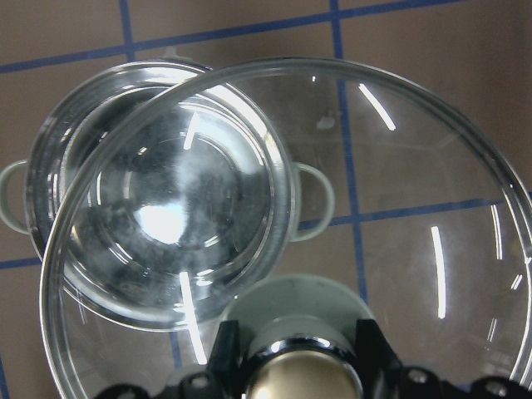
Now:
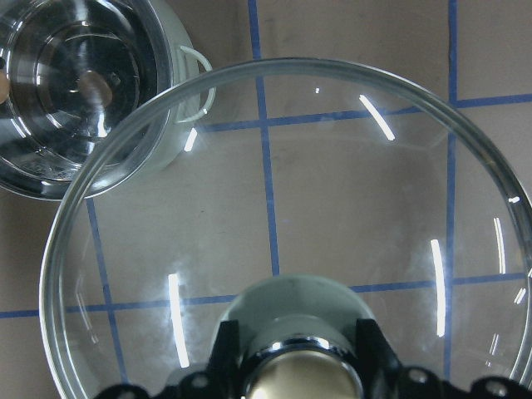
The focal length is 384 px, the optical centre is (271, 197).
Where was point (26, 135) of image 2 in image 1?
[128, 261]
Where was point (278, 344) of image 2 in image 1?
moved
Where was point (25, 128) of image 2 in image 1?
[126, 254]
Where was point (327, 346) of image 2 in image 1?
moved
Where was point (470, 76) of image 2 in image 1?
out of view
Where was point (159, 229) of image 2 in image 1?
hidden
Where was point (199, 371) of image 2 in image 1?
on the gripper
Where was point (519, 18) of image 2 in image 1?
out of view
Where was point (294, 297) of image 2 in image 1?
moved
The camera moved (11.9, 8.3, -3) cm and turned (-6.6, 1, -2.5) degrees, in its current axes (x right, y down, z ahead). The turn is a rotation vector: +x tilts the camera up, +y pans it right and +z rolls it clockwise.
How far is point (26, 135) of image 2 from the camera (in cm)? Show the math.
Match in image 1: (128, 261)
Lens distortion: small
Without the rotation = (128, 261) rotated by (6.6, -1, 2.5) degrees = (120, 210)
Shift in x = 120 - 26 = 94 px
Pixels from centre = 120 - 271 = -151 px
Depth = (focal length * move right - pixels from centre * move ahead) / shift = (384 * 11.9 - (-151) * (-3)) / 94 = (4569.6 - 453) / 94 = 4116.6 / 94 = 43.8 cm
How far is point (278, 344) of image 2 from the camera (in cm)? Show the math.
Match in image 1: it moved, so can't triangulate
Estimated depth: about 13.5 cm
